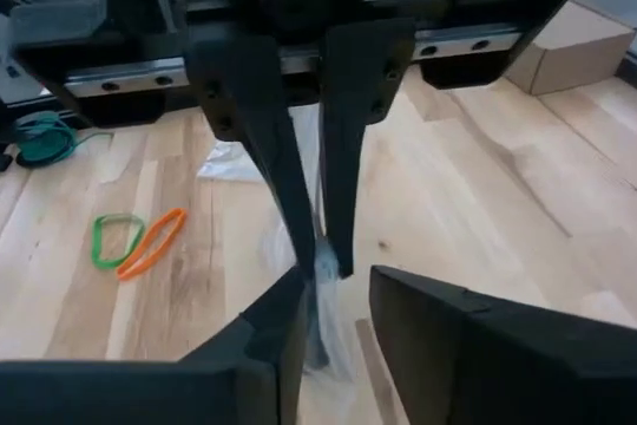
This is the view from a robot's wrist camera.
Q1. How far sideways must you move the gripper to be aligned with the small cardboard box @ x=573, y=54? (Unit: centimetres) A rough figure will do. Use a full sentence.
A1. Relative to the jaws, the side-to-side position of the small cardboard box @ x=573, y=54 is 27 cm right.

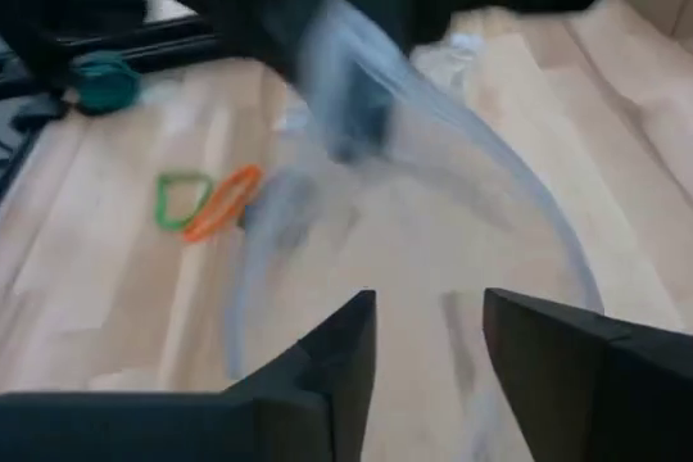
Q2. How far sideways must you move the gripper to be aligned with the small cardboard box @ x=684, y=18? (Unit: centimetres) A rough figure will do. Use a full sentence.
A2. Relative to the jaws, the side-to-side position of the small cardboard box @ x=684, y=18 is 25 cm right.

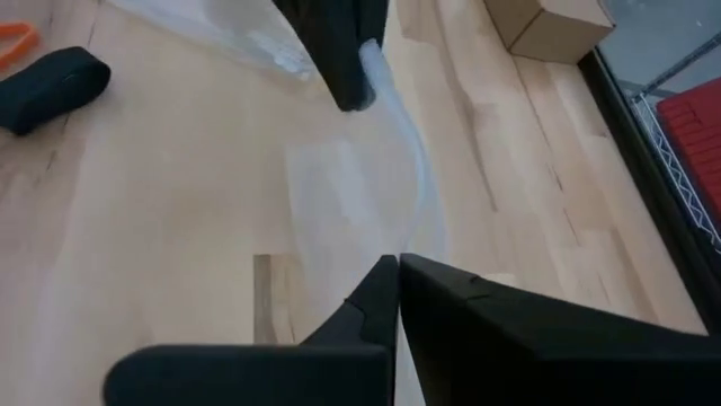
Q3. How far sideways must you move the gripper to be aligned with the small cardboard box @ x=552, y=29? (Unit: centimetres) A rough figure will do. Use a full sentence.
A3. Relative to the jaws, the side-to-side position of the small cardboard box @ x=552, y=29 is 18 cm right.

